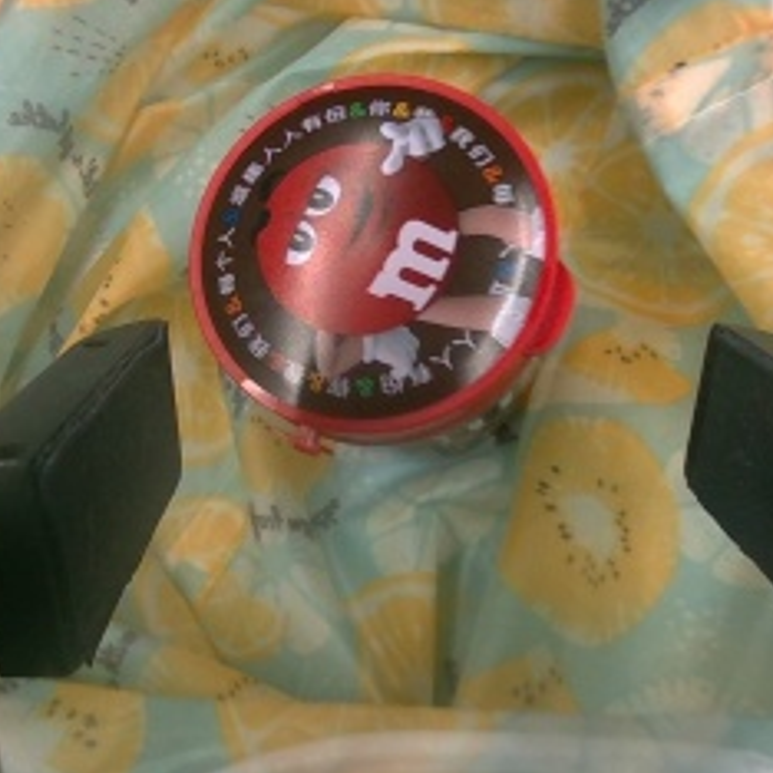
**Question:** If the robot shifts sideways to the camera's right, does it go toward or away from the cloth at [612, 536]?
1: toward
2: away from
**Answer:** 1: toward

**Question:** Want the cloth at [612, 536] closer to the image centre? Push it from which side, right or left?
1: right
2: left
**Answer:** 1: right

